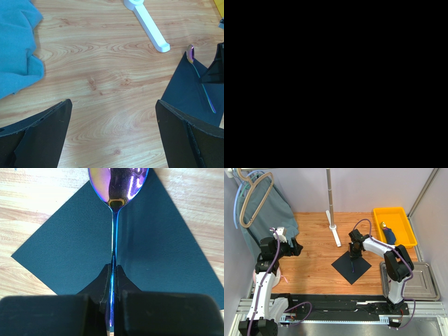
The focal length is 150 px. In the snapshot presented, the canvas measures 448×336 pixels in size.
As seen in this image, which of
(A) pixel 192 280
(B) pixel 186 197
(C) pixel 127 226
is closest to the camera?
(B) pixel 186 197

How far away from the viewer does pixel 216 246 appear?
0.441 ft

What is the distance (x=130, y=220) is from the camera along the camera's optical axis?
13.8cm

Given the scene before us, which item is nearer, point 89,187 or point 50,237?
point 89,187

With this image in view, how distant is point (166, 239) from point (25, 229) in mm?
154

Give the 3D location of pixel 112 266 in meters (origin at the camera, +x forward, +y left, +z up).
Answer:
(0.140, 0.000, -0.013)

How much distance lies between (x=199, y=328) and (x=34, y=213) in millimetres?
168

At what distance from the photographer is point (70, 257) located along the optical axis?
0.180 meters

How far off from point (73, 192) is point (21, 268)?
0.145 m

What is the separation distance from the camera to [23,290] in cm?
24.7

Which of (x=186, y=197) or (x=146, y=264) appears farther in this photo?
(x=146, y=264)

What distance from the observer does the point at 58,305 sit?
0.033 metres

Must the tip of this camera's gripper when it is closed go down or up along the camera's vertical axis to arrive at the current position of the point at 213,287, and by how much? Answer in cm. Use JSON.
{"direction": "down", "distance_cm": 2.2}

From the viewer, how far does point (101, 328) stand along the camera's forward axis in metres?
0.062

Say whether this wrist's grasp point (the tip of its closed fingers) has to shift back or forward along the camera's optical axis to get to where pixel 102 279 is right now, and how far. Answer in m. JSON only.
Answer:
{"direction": "back", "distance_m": 0.044}

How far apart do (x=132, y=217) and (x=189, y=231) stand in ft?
0.169

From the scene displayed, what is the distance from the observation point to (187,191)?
0.115m

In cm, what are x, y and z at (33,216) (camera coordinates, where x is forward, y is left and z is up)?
(15.8, 8.3, 3.8)

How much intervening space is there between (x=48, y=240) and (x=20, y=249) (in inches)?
1.89

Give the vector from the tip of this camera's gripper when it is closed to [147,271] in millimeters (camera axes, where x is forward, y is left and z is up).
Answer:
(18, -39, -5)

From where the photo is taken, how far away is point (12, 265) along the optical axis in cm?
21.4

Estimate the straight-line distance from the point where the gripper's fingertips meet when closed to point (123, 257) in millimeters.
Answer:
22

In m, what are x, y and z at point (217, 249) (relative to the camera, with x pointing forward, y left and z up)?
(0.136, -0.096, 0.002)

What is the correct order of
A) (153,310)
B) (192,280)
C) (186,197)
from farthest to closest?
(192,280) → (186,197) → (153,310)

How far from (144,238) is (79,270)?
92 mm

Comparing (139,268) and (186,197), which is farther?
(139,268)

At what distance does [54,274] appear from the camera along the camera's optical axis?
20.5cm
